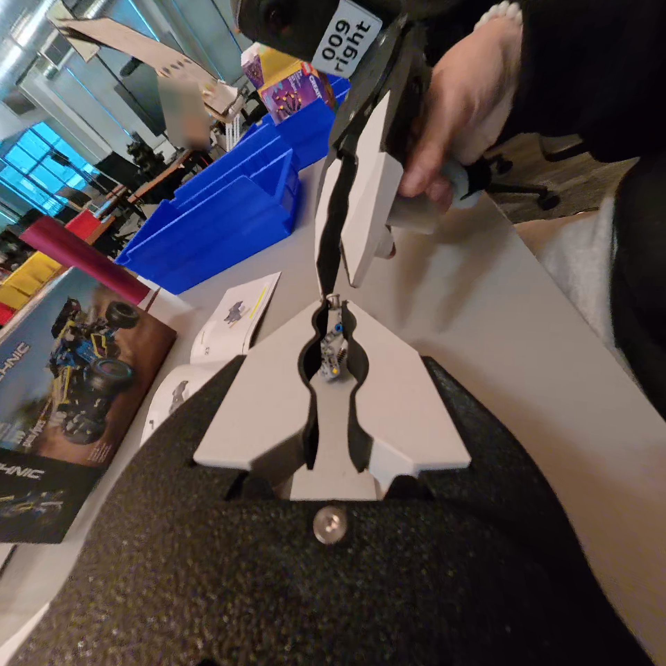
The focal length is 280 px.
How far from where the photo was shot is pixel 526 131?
20.5 cm

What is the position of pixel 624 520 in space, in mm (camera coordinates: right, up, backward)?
(119, -76, -114)

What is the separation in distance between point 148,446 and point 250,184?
364 millimetres

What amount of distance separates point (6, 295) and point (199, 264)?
5.304ft

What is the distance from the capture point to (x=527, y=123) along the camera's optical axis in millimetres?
195

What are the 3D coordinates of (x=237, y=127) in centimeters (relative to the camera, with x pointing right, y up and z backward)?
(-38.7, 83.6, -113.5)

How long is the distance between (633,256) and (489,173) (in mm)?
106

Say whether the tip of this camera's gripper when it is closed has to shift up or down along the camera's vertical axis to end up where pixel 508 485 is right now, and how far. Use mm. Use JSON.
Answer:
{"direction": "down", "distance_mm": 47}

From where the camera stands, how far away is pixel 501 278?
20.5cm

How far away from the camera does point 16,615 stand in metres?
0.254

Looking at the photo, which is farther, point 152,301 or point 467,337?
point 152,301

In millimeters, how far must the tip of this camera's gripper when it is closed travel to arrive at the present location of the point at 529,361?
120

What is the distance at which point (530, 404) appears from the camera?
15.2 cm

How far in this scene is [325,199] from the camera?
18.9cm

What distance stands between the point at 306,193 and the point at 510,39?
36.8 cm

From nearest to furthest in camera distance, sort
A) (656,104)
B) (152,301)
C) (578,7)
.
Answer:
(578,7), (656,104), (152,301)

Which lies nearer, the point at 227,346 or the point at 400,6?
the point at 400,6

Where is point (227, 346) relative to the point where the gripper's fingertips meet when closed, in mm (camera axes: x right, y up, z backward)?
(-122, -30, -170)

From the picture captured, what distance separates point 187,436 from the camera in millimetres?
69

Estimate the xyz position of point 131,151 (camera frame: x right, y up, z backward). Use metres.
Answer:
(-2.001, 1.811, -2.781)

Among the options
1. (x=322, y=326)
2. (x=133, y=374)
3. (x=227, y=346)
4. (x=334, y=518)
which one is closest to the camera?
(x=334, y=518)

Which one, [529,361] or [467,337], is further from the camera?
[467,337]

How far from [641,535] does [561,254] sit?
221mm

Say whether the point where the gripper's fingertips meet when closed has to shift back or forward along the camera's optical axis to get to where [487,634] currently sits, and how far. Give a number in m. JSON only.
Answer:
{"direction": "back", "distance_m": 0.114}

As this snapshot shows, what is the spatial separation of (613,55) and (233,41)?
6909mm

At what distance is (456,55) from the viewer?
6.52 inches

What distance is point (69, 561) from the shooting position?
260 millimetres
